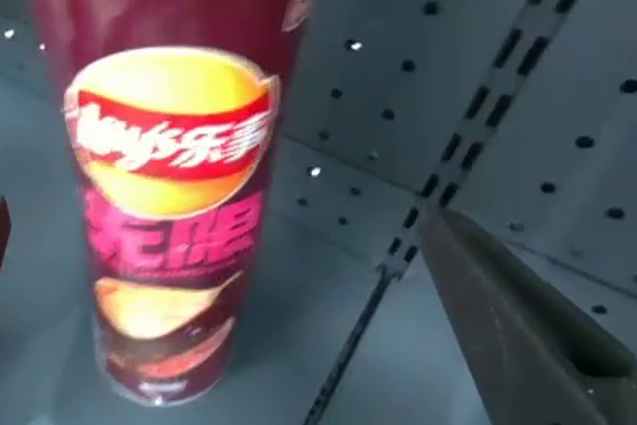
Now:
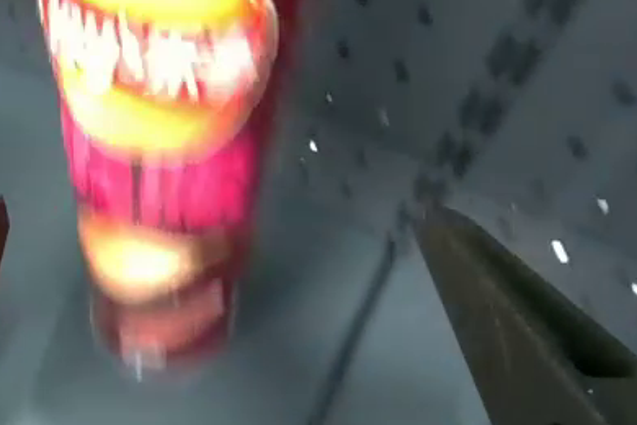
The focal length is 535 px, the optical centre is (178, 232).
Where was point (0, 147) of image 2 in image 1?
[23, 173]
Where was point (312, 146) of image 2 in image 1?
[313, 171]
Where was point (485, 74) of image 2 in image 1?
[463, 118]
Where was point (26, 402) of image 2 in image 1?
[39, 410]
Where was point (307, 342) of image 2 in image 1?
[304, 362]
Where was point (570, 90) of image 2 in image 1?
[539, 134]
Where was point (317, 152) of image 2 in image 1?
[317, 178]
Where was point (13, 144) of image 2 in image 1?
[36, 170]
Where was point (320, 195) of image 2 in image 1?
[319, 224]
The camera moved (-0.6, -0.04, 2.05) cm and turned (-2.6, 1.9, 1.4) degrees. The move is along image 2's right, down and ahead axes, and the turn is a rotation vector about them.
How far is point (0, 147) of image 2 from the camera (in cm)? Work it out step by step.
In image 1: (23, 173)
Lens distortion: small
Without the rotation = (23, 173) rotated by (2.6, -1.9, -1.4) degrees = (1, 152)
Shift in y = 152 - 147 = 5 px, too small to triangulate
Estimated depth ≈ 34.0 cm
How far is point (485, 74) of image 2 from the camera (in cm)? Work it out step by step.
In image 1: (463, 118)
Lens distortion: small
Without the rotation = (463, 118) rotated by (2.6, -1.9, -1.4) degrees = (440, 88)
Shift in x = 440 - 485 = -45 px
Pixels from centre = 440 - 178 = 262 px
Depth = (focal length · move right - pixels from centre · move ahead) / shift = (535 · (-0.6) - 262 · 2.05) / (-45) = (-321 - 537.1) / (-45) = -858.1 / (-45) = 19.1 cm
